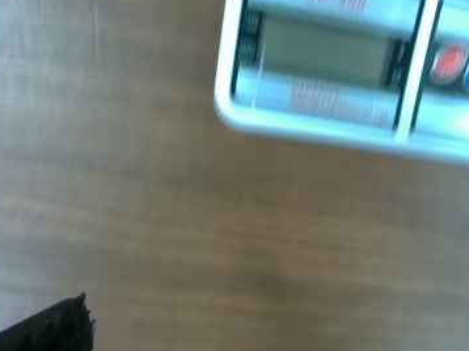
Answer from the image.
The approach depth from the fingertips to the scale at (x=404, y=51) is about 3.9 in.
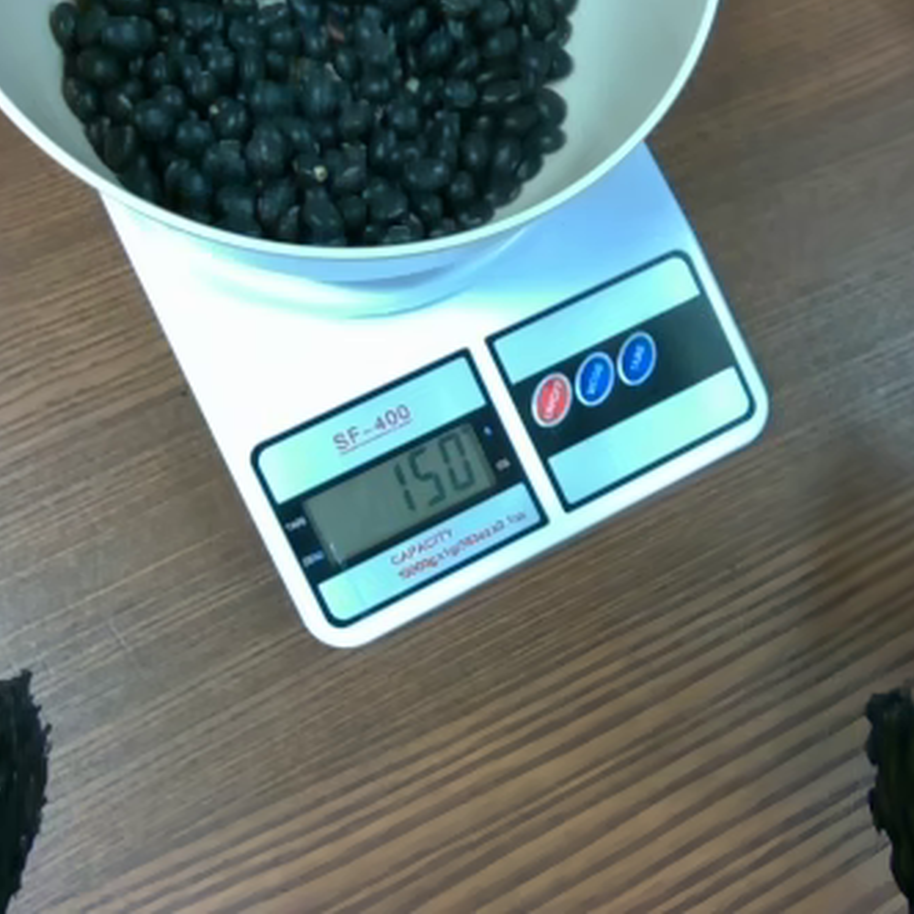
The approach depth from the fingertips to the bean-filled bowl at (x=656, y=89) is about 5.4 in.
